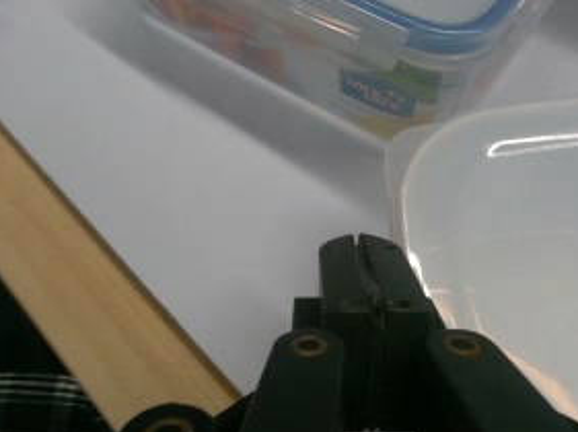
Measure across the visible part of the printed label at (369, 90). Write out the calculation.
True size ~ 3.0 cm
Edge pixels: (339, 79), (412, 106)
Size in pixels = sqrt((412 - 339)**2 + (106 - 79)**2) = 78 px
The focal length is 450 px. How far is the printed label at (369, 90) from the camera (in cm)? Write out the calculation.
Distance = focal length * true size / size in pixels = 450 * 3.0 / 78 = 17.3 cm
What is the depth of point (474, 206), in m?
0.173
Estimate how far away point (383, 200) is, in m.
0.182
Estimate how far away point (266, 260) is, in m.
0.176
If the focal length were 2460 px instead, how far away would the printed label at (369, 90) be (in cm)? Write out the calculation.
Distance = focal length * true size / size in pixels = 2460 * 3.0 / 78 = 94.6 cm
